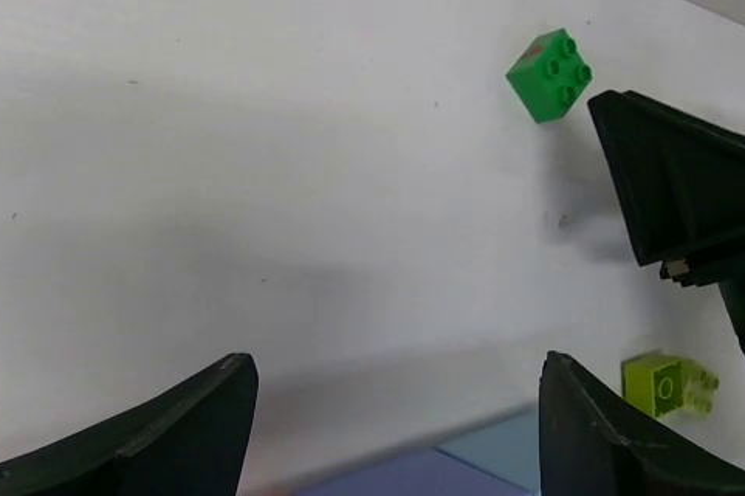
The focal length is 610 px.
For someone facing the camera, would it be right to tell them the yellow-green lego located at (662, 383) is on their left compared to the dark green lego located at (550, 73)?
yes

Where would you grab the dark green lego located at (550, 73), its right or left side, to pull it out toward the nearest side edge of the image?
right

